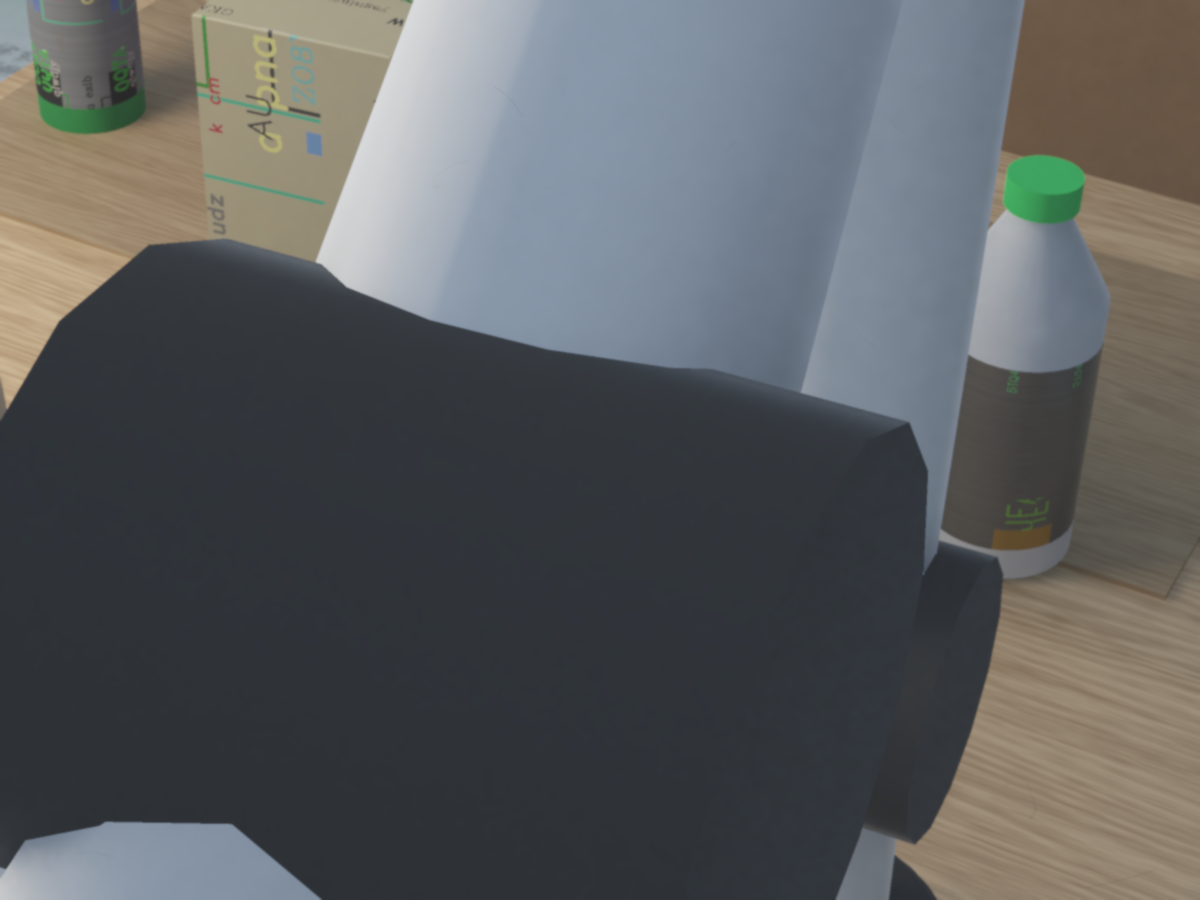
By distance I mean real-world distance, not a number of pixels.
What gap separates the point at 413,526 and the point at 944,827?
683mm

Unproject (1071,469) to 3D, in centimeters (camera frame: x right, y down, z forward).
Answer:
(19.3, 0.8, 103.2)

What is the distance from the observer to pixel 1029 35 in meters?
1.677

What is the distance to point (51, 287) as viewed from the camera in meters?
1.222

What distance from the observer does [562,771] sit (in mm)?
273

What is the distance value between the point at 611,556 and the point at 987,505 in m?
0.770

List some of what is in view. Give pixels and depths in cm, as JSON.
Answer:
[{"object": "bottle", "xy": [1028, 376], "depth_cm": 99.3}]

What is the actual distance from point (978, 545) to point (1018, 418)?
6.7cm

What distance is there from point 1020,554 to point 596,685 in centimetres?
79.3

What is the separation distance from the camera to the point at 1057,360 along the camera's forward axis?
990 millimetres

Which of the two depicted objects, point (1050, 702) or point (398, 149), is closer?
point (398, 149)

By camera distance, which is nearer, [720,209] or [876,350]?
[720,209]

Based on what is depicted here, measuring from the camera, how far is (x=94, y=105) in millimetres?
1329

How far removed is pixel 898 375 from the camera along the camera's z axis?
689 millimetres

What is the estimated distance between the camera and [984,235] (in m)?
0.692

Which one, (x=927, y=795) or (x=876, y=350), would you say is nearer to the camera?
(x=876, y=350)

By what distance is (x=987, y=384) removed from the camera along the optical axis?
1001 millimetres

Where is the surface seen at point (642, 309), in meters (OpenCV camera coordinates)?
(0.005, -0.018, 0.315)
